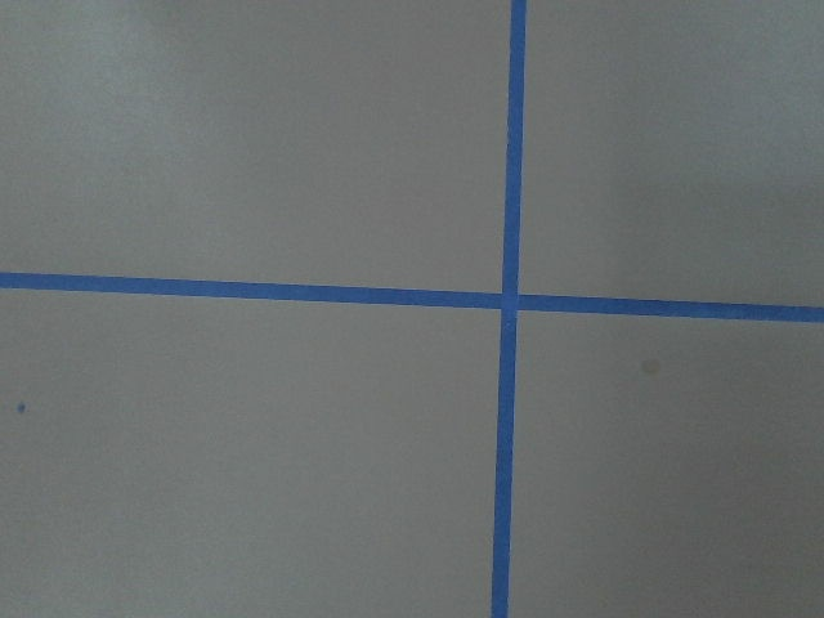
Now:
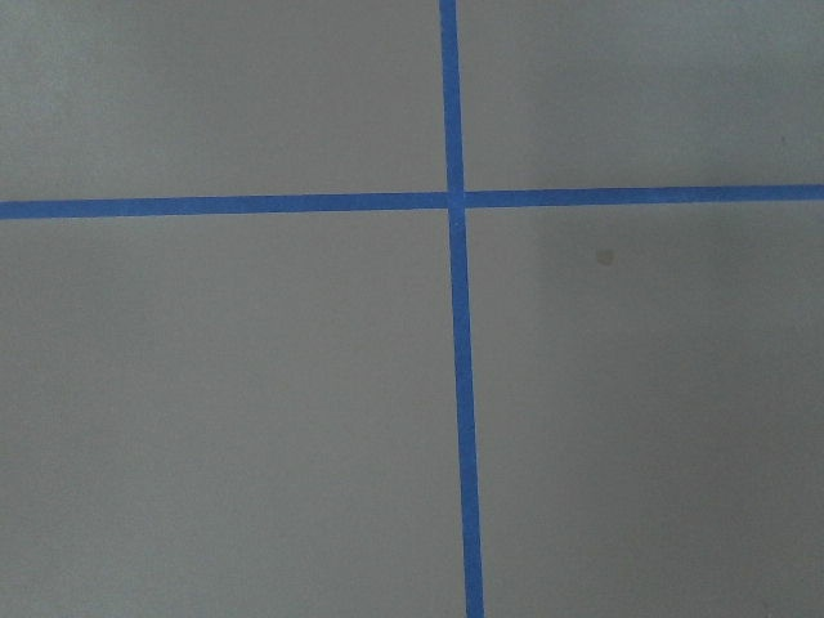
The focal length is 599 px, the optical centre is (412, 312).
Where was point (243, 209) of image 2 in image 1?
[313, 296]
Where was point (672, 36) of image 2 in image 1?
[734, 156]
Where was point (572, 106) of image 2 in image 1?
[628, 219]
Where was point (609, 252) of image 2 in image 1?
[656, 363]
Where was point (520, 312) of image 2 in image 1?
[563, 413]
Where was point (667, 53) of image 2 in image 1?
[728, 172]
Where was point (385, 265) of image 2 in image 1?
[437, 358]
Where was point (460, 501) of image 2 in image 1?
[490, 591]
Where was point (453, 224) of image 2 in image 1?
[505, 324]
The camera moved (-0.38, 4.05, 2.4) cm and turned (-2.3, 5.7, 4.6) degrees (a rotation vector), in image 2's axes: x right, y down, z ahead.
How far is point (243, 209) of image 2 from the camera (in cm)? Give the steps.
Match in image 1: (313, 296)
Lens distortion: small
Without the rotation = (313, 296) rotated by (2.3, -5.7, -4.6) degrees = (248, 282)
Parallax in y = 282 - 209 = 73 px
Pixels from centre = 282 - 312 = -30 px
Depth = (focal length * move down - pixels from centre * move ahead) / parallax = (599 * 4.05 - (-30) * 2.4) / 73 = (2425.95 - (-72)) / 73 = 2497.95 / 73 = 34.2 cm
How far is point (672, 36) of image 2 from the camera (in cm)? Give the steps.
Match in image 1: (734, 156)
Lens distortion: small
Without the rotation = (734, 156) rotated by (2.3, -5.7, -4.6) degrees = (650, 116)
Parallax in y = 116 - 36 = 80 px
Pixels from centre = 116 - 312 = -196 px
Depth = (focal length * move down - pixels from centre * move ahead) / parallax = (599 * 4.05 - (-196) * 2.4) / 80 = (2425.95 - (-470.4)) / 80 = 2896.35 / 80 = 36.2 cm
